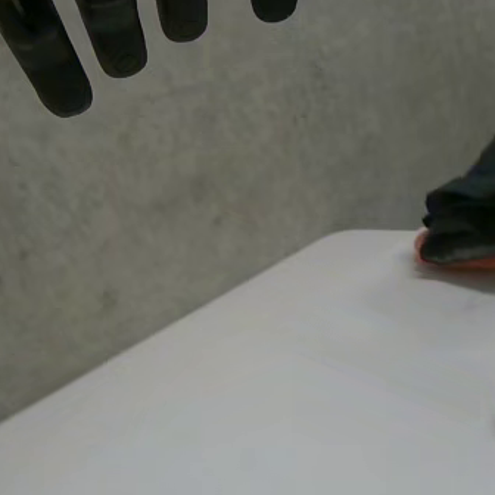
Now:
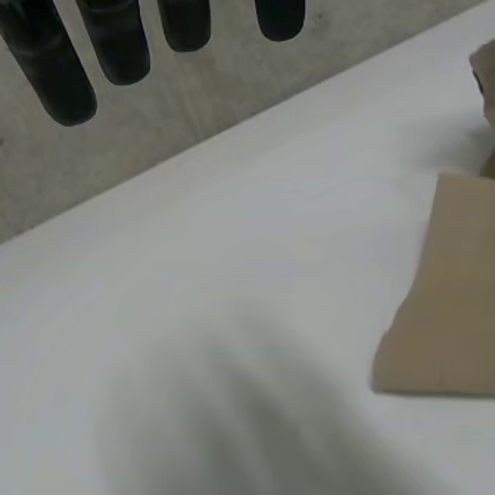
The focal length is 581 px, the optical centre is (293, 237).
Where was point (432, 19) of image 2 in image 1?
[224, 287]
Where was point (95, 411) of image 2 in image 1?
out of view
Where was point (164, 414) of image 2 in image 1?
out of view
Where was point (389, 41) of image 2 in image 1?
[181, 312]
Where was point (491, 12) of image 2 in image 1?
[277, 286]
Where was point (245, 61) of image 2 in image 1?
[18, 350]
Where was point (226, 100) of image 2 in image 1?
out of view
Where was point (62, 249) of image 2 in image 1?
out of view
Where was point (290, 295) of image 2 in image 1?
out of view
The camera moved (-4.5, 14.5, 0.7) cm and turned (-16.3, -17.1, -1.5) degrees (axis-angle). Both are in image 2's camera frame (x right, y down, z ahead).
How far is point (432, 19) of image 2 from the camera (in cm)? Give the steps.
Same point in image 1: (224, 287)
Lens distortion: small
Without the rotation = (224, 287) rotated by (16.3, 17.1, 1.5) degrees = (401, 119)
Parallax in y = 119 - 19 = 100 px
Pixels from centre = 119 - 237 = -118 px
Depth = (focal length * move down - pixels from centre * move ahead) / parallax = (581 * 14.5 - (-118) * 0.7) / 100 = (8424.5 - (-82.6)) / 100 = 8507.1 / 100 = 85.1 cm
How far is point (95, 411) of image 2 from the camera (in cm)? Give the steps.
Same point in image 1: out of view, so can't triangulate
Depth by eye ~ 29.6 cm
